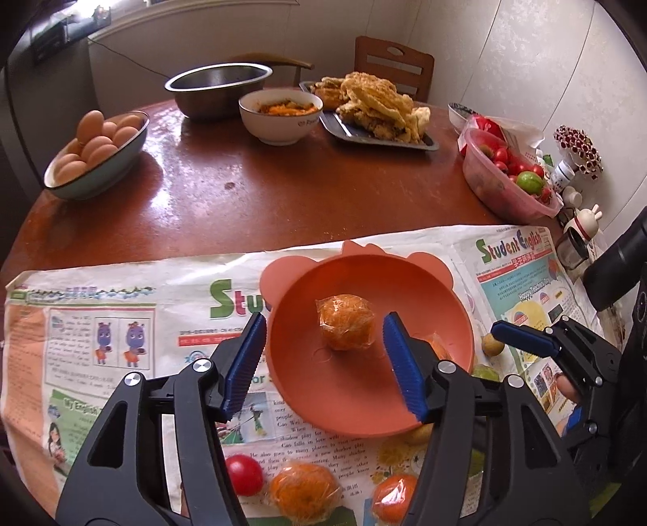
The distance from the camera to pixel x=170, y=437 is 11.4 centimeters.
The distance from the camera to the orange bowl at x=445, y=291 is 19.0 centimeters.
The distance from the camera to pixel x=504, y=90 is 59.1 centimeters.
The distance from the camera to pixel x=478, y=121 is 35.5 centimeters.
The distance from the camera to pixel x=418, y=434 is 12.5 centimeters.
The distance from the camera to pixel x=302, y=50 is 83.0 centimeters.
